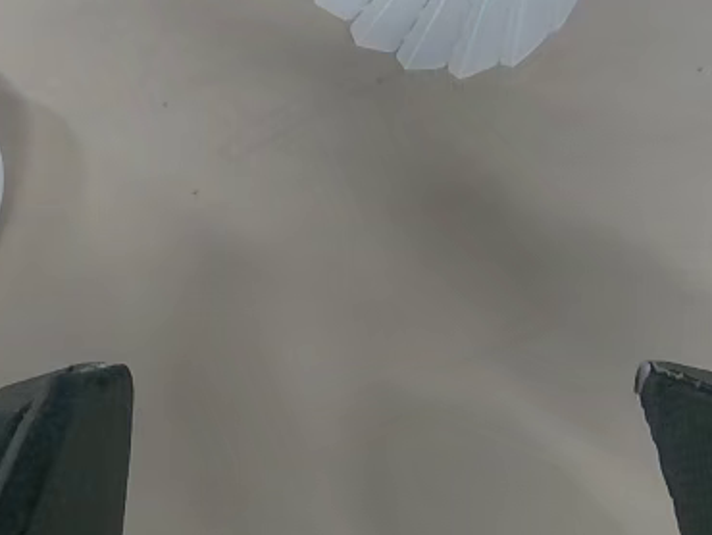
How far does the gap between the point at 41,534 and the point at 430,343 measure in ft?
0.270

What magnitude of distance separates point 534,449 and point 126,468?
65 mm

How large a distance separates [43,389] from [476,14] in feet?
0.403

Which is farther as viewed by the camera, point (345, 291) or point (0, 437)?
point (345, 291)

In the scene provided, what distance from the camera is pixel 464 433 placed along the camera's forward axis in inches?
4.92

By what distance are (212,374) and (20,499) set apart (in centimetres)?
7.4

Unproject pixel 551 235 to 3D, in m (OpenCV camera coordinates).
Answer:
(0.035, -0.006, 0.139)

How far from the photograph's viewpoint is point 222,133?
6.28 inches

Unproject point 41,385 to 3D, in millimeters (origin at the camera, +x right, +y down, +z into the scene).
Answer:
(-33, 12, 77)

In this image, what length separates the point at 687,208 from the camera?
0.456 ft

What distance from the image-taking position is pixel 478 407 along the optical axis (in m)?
0.127

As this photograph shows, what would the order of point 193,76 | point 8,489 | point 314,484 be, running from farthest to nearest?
point 193,76 → point 314,484 → point 8,489

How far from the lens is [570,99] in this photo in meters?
0.151

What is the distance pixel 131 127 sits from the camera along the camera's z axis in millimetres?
163

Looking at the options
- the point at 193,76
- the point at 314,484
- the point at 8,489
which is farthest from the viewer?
the point at 193,76

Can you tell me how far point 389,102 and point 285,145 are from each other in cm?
2.3

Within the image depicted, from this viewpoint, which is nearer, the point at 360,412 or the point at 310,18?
the point at 360,412

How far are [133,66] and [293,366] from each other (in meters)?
0.083

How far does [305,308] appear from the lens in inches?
5.46

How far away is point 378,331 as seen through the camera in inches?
5.32

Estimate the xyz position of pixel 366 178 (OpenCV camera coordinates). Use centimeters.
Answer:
(0.2, -1.7, 15.0)

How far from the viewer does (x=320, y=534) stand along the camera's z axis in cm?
11.9
